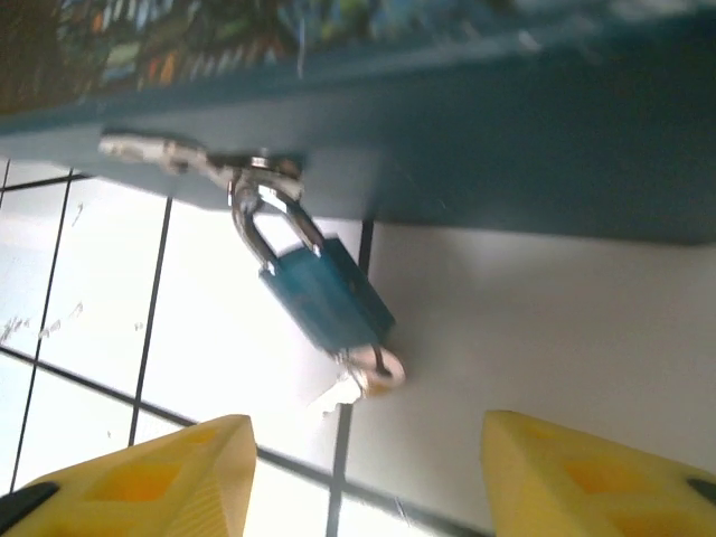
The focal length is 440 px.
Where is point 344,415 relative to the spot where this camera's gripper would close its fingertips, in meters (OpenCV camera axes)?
(-0.006, 0.004, 0.026)

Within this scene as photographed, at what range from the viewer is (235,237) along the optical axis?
15.5cm

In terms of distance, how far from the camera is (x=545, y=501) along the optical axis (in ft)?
0.206

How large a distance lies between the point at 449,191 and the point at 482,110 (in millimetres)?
33

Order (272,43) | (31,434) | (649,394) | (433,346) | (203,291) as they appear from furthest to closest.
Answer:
(31,434), (203,291), (433,346), (649,394), (272,43)

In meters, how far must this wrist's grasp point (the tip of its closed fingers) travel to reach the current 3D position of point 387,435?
0.020

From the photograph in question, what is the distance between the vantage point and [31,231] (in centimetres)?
25.8

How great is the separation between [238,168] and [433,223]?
50 millimetres

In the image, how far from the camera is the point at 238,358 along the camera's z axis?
0.145 m

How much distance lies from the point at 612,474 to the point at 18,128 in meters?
0.118

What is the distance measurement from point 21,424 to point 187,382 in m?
0.140

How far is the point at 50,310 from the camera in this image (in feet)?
0.749

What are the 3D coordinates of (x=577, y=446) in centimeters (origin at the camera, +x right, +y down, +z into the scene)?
(3.6, 2.9, 7.3)

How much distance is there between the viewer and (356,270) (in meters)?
0.095

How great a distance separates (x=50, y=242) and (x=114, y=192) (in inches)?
2.60

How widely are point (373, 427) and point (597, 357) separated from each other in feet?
0.184

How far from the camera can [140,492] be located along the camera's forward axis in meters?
0.072

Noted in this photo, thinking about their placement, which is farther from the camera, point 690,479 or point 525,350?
point 525,350

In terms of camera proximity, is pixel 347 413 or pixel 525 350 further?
pixel 347 413

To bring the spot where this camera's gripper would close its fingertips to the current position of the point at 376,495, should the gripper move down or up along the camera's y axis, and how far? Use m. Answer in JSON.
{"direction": "down", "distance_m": 0.021}

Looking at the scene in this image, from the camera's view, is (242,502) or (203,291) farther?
(203,291)

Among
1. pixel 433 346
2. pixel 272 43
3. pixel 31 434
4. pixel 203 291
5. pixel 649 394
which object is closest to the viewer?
pixel 272 43

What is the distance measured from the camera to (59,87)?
0.069m

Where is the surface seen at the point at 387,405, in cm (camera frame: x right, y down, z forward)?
(0.8, 3.4, 11.2)

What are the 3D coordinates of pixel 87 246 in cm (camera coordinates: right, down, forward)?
(-13.3, -1.3, 21.6)

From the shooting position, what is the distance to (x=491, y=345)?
0.100m

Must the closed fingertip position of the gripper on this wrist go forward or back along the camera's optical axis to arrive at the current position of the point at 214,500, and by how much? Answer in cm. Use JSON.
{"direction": "back", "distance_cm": 2.2}
